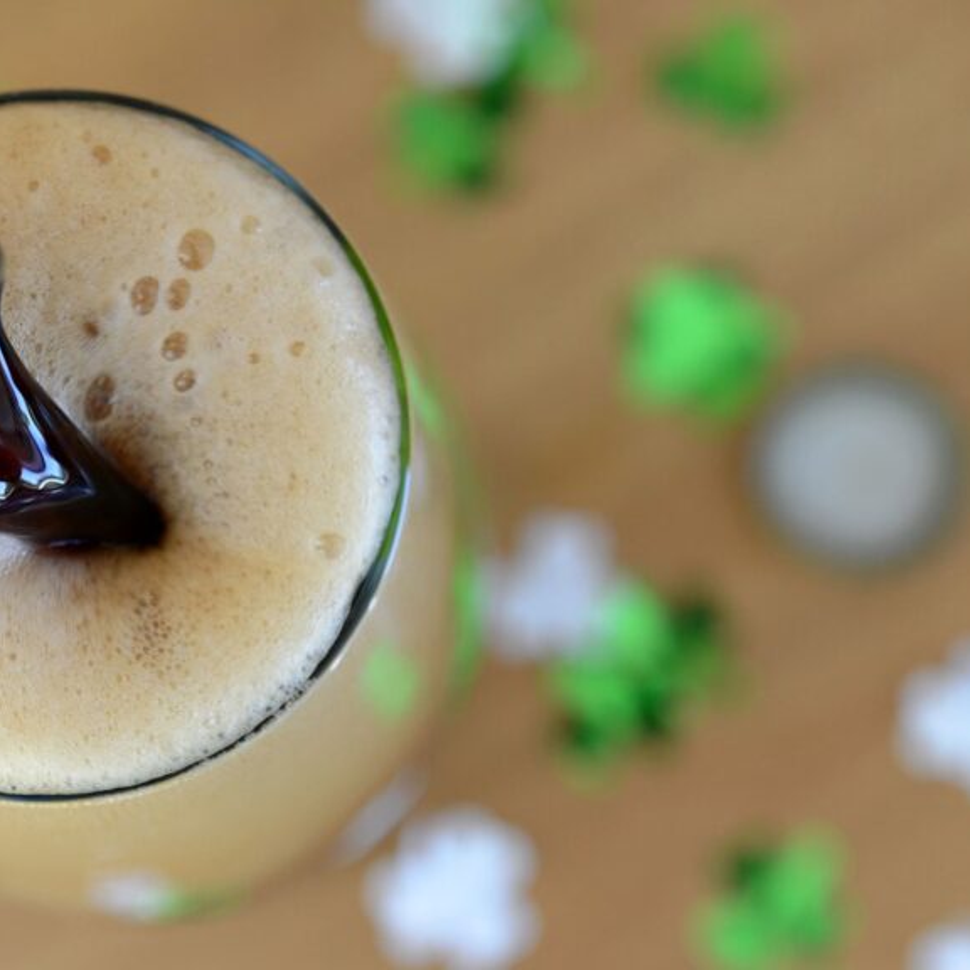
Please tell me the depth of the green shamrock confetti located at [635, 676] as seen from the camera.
~12.6 inches.

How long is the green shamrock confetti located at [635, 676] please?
~1.1 inches.

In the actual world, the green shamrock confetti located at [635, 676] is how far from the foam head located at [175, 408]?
~4.4 inches.

